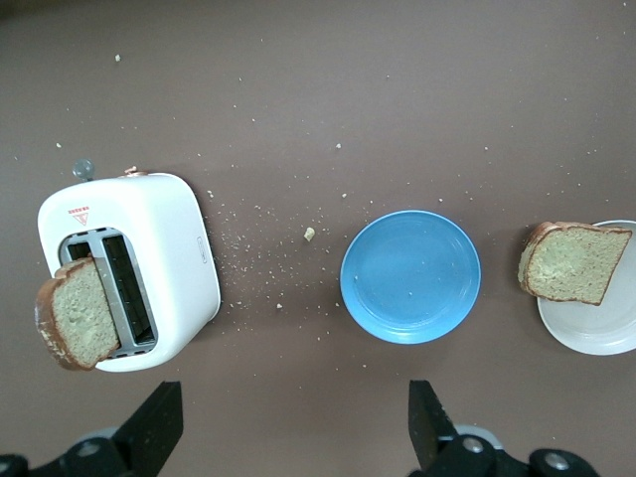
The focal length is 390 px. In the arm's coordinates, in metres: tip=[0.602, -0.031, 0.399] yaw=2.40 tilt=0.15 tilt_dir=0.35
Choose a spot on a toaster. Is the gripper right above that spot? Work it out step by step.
Toaster: at (160, 249)
Where the gripper would land: (333, 223)
Offset right in the image: about -0.187 m
Offset up in the image: about -0.002 m
Image right, in the arm's axes = (cos(yaw), sin(yaw)) = (cos(2.40), sin(2.40)) = (-0.737, 0.675)
Image up, in the arm's axes = (-sin(yaw), cos(yaw)) = (-0.675, -0.737)
Move = offset right * image right + offset up * image up = -0.187 * (-0.737, 0.675) + (-0.002) * (-0.675, -0.737) = (0.139, -0.125) m
New position = tip + move = (0.602, -0.031) + (0.139, -0.125) = (0.741, -0.156) m
Length of the move = sqrt(0.139^2 + (-0.125)^2) = 0.187 m
Lined up (within 0.02 m)? 0.187 >= 0.02, so no
